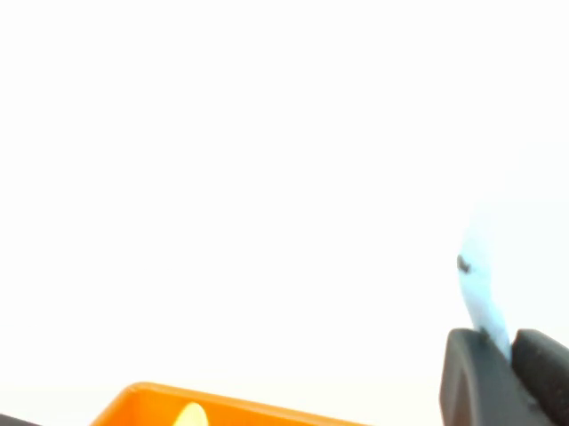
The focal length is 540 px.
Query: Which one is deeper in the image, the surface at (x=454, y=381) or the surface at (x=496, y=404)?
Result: the surface at (x=454, y=381)
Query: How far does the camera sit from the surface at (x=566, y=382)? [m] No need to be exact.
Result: 0.10 meters
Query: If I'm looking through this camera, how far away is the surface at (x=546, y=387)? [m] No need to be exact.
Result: 0.10 meters
